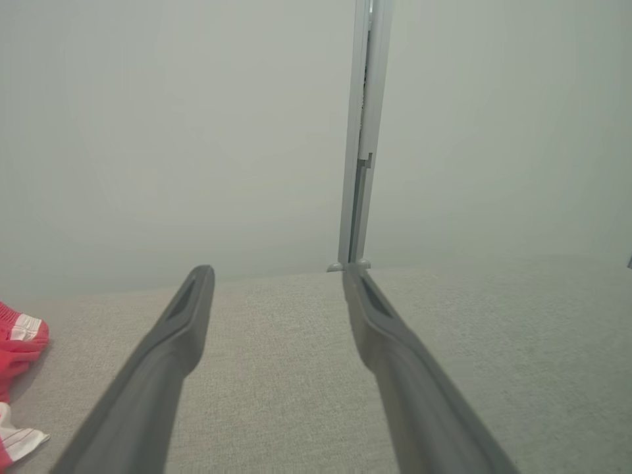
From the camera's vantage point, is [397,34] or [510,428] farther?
[397,34]

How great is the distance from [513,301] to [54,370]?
49.2 centimetres

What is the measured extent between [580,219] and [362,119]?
70.7cm

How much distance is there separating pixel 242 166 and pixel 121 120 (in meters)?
0.23

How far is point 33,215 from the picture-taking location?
55.7 centimetres

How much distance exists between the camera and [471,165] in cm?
79.9

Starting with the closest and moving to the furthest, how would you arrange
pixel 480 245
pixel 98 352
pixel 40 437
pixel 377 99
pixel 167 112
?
pixel 40 437 → pixel 98 352 → pixel 167 112 → pixel 377 99 → pixel 480 245

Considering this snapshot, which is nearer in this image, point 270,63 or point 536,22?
point 270,63

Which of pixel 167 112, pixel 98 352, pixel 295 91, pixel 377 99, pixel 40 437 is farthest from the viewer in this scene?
pixel 377 99

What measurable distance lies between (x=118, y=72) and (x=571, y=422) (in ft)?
2.40

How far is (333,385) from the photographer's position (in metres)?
0.26

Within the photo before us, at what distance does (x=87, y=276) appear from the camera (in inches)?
24.60

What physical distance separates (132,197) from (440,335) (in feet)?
1.90

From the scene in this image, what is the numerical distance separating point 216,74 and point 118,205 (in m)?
0.31

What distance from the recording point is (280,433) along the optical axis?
0.717ft

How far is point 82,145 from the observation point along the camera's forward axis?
0.55 m

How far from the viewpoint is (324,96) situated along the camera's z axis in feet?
2.13

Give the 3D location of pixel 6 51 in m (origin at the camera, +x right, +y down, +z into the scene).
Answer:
(-0.496, -0.303, 0.466)

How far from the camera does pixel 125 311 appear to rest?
35.8cm

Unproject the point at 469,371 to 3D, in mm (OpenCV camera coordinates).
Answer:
(131, 116, 284)

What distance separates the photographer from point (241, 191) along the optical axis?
2.186 feet

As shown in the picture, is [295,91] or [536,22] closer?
[295,91]

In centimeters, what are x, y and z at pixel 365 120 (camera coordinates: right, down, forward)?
(10.2, -24.5, 70.1)
